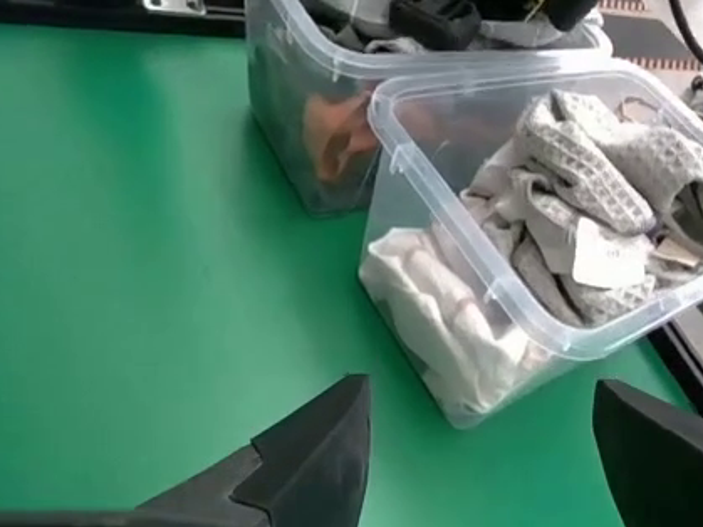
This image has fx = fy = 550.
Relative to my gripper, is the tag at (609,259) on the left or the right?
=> Looks like right.
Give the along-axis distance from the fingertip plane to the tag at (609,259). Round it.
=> Something like 5 inches.
